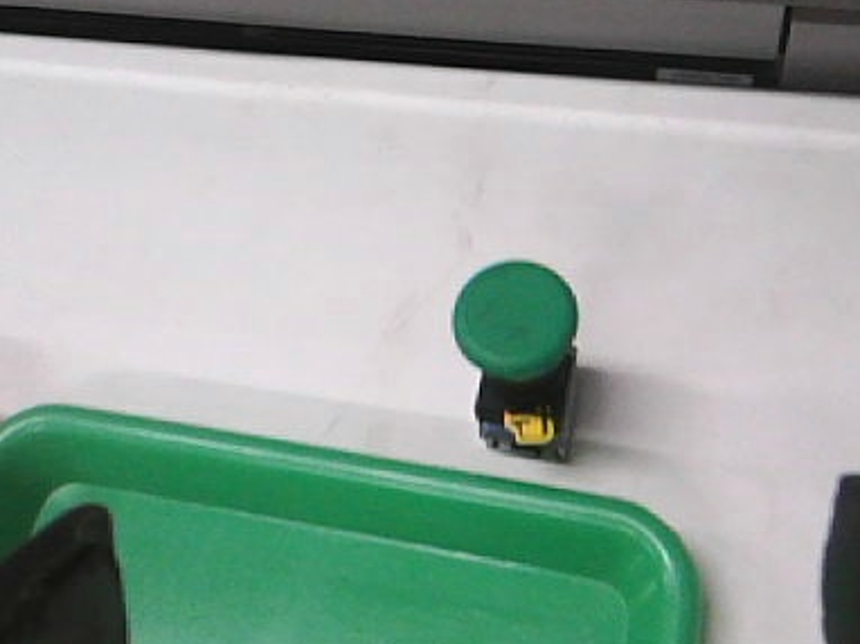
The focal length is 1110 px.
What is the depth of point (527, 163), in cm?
45.3
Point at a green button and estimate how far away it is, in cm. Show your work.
Location: (516, 314)
Edges: (453, 320), (577, 320)
Apparent size = 577 - 453 = 124 px
Real size ~ 3.7 cm
Distance from the camera = focal length * real size / apparent size = 1110 * 3.7 / 124 = 33.1 cm
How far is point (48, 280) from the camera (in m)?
0.453
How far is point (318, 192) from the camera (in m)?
0.459
